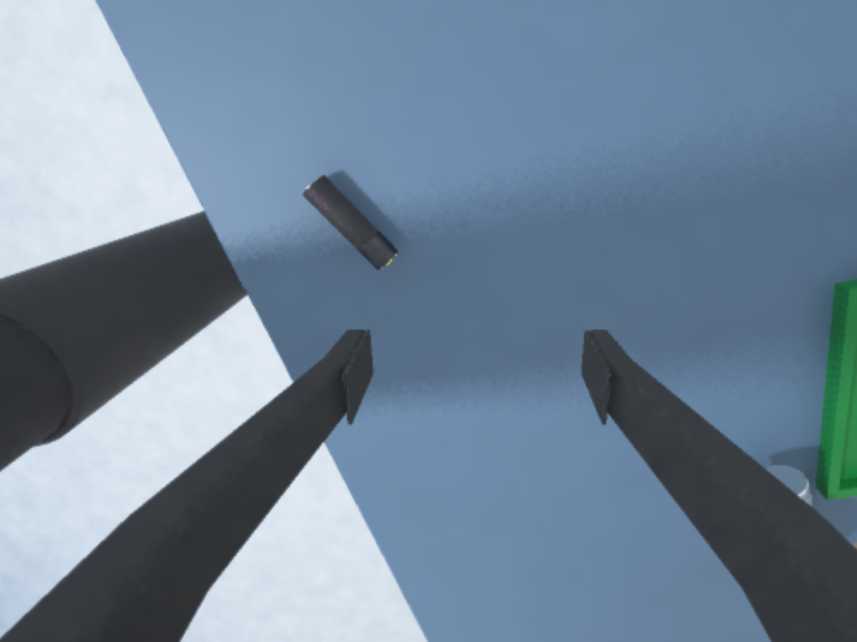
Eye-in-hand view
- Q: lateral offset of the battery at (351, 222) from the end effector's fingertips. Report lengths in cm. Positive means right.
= -6.0
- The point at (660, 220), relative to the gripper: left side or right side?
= right
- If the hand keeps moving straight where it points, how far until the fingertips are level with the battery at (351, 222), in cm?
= 7.7
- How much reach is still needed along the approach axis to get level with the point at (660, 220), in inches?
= 3.6
